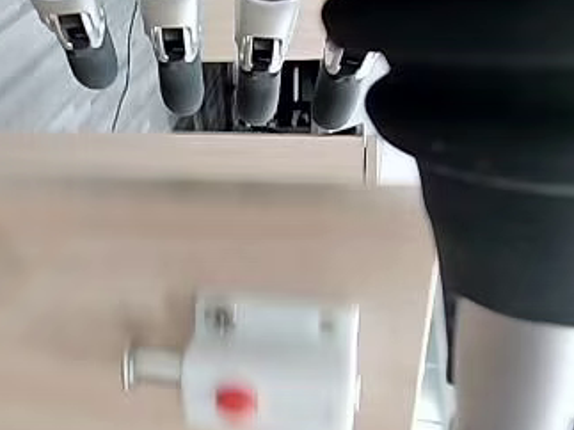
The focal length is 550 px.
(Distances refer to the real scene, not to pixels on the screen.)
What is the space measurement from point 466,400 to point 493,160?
4.2 centimetres

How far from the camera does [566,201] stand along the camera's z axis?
0.058 m

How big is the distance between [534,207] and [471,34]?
0.059ft

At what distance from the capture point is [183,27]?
0.557 feet

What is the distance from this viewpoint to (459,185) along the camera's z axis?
0.063 m

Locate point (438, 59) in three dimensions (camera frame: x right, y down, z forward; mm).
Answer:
(14, -15, 58)

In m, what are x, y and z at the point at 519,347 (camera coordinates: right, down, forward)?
(0.027, 0.016, 0.069)

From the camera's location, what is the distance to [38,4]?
0.496ft

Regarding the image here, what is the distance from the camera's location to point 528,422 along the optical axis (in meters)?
0.074

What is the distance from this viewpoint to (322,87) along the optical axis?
0.559ft

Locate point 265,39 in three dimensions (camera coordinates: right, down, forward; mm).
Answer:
(-7, -51, 168)

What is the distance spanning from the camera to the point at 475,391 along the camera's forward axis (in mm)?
80

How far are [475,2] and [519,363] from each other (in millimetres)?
42

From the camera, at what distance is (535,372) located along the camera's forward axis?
0.069 m

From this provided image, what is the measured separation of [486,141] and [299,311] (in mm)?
99

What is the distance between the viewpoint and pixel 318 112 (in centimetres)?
17.5
